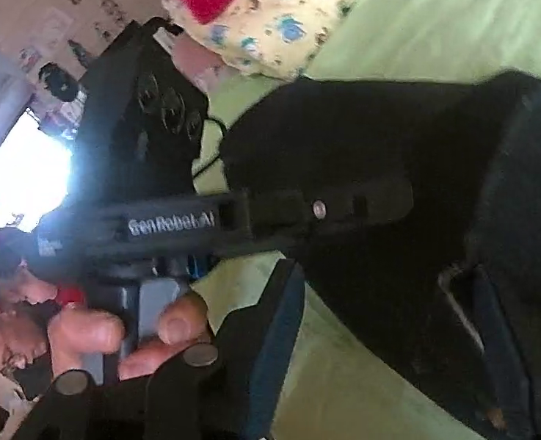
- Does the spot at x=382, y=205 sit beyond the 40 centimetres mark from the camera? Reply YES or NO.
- NO
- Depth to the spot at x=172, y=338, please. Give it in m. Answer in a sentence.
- The spot at x=172, y=338 lies at roughly 0.186 metres from the camera.
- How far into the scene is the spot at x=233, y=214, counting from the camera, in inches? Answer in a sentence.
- Along the camera's viewing axis, the spot at x=233, y=214 is 6.2 inches out.
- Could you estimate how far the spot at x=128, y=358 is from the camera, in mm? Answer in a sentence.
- The camera is separated from the spot at x=128, y=358 by 192 millimetres.
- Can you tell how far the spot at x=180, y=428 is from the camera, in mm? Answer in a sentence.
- The range from the camera to the spot at x=180, y=428 is 69 millimetres.
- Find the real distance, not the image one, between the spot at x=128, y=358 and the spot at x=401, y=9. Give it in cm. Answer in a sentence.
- The 3D distance between the spot at x=128, y=358 and the spot at x=401, y=9 comes to 42.8 centimetres.
